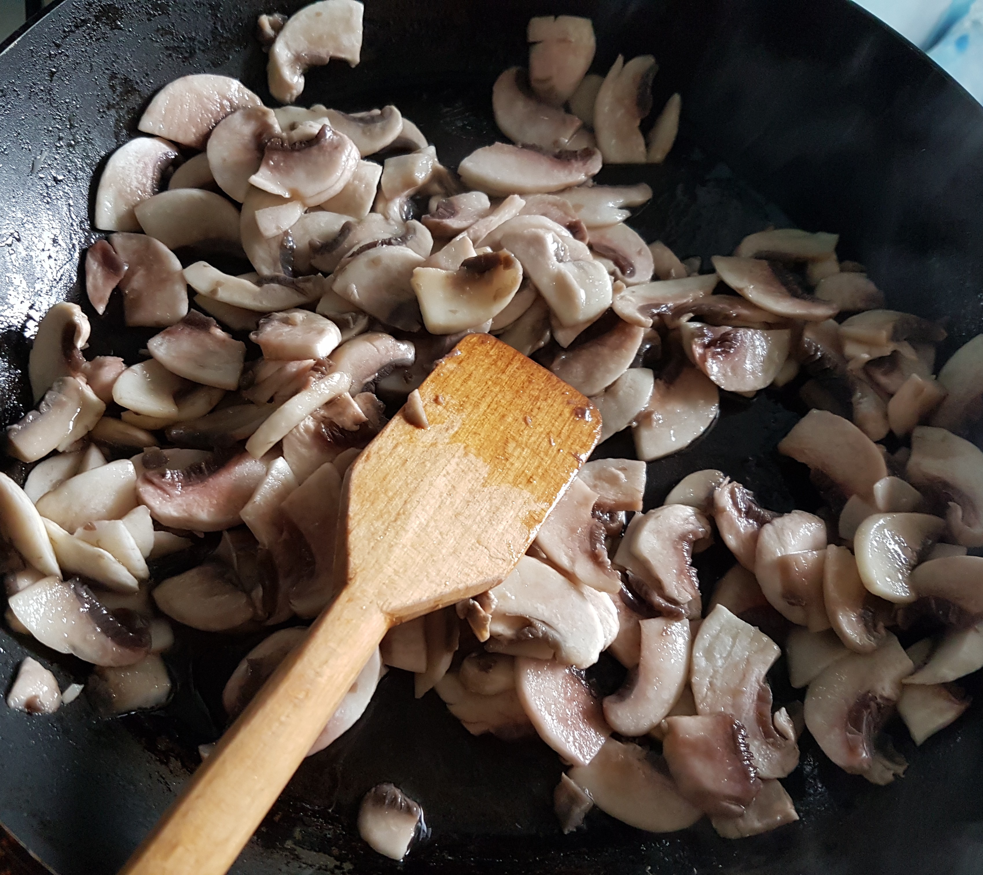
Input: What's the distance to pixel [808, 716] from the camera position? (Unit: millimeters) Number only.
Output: 345
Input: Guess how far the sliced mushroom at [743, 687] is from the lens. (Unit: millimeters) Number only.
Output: 343
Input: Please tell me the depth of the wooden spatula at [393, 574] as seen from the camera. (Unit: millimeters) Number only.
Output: 307
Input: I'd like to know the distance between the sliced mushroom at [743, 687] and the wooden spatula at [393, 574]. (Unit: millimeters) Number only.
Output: 121
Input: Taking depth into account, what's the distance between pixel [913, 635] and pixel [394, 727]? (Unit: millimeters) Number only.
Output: 175
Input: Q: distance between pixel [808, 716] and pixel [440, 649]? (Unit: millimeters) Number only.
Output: 120
